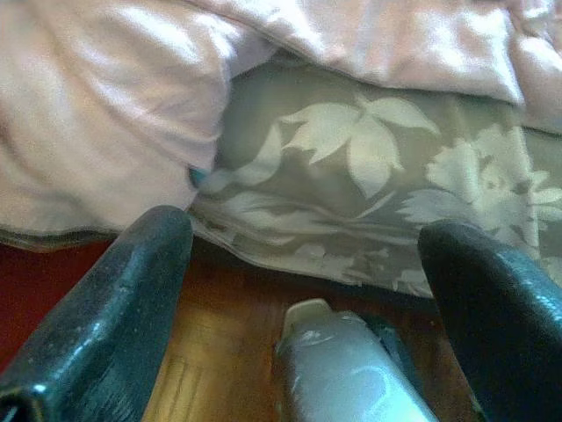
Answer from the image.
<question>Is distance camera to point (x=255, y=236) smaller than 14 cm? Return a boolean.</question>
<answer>false</answer>
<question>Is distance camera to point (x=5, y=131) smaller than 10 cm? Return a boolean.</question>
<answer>false</answer>
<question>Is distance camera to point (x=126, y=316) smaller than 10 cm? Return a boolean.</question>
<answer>true</answer>
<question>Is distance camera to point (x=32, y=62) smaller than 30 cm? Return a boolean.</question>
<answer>true</answer>
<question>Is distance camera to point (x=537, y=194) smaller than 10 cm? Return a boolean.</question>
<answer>false</answer>
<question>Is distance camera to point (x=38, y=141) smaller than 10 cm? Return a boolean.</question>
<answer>false</answer>
